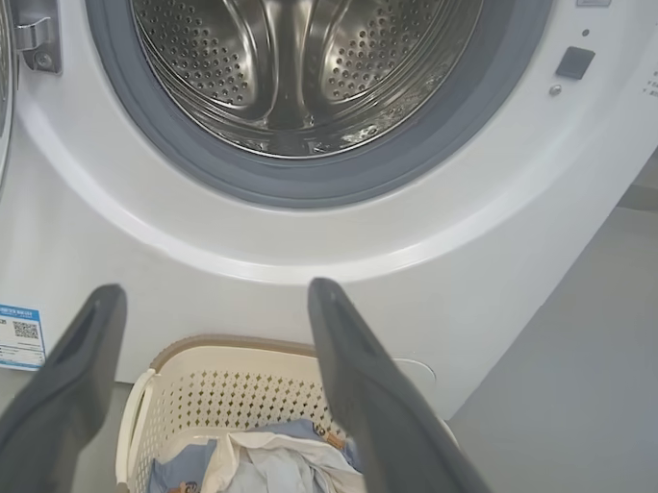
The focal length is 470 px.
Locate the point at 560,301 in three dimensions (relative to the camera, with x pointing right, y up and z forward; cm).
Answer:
(39.2, -9.3, 93.1)

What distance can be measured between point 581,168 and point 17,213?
0.462 metres

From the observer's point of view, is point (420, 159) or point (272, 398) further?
point (272, 398)

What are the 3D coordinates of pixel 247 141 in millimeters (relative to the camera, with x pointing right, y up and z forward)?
(-70, 90, 399)

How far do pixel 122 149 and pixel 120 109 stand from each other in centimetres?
3.6

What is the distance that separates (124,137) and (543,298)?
415 mm

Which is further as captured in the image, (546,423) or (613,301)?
(613,301)

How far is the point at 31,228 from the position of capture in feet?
1.226

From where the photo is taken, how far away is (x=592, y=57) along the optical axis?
37.0cm

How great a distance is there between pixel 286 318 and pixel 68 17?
33.3cm

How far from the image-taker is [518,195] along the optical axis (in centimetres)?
42.9

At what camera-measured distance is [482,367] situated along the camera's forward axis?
57.2cm

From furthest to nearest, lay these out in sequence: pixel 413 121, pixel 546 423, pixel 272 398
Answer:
1. pixel 546 423
2. pixel 272 398
3. pixel 413 121

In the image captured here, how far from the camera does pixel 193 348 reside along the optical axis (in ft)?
1.545

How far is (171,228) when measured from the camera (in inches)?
16.21

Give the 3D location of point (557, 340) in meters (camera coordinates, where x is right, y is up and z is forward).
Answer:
(0.351, -0.146, 0.848)

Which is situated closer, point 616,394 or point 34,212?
point 34,212

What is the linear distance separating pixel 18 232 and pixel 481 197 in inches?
15.86

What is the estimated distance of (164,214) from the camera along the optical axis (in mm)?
402

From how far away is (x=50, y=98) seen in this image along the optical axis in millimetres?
316

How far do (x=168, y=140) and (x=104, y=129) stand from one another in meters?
0.052

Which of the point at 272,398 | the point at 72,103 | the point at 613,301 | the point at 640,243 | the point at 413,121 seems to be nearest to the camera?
the point at 72,103

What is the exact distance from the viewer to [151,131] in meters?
0.345
